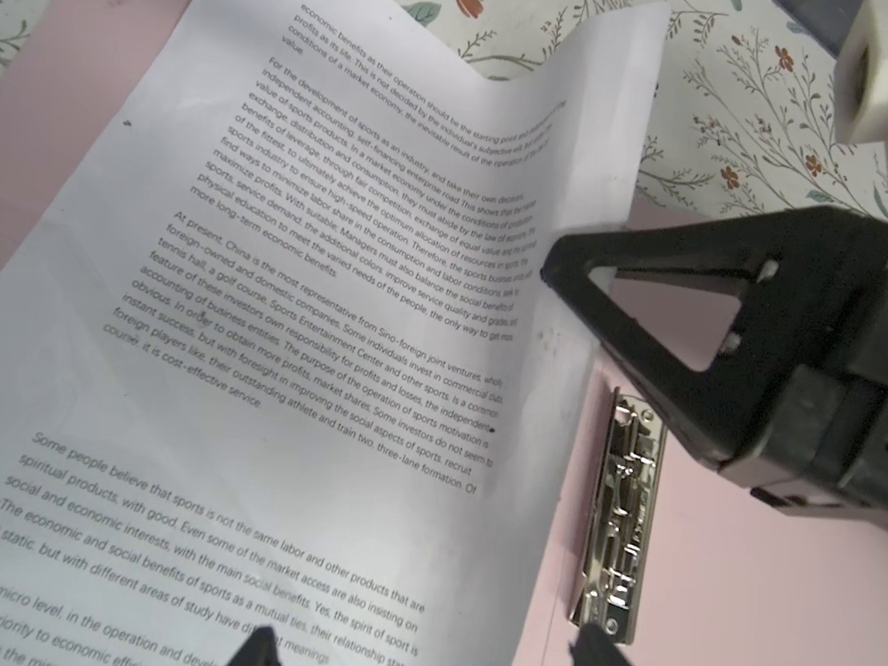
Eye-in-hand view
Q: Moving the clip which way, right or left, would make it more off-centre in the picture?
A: right
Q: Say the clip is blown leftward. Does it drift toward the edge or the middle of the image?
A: the middle
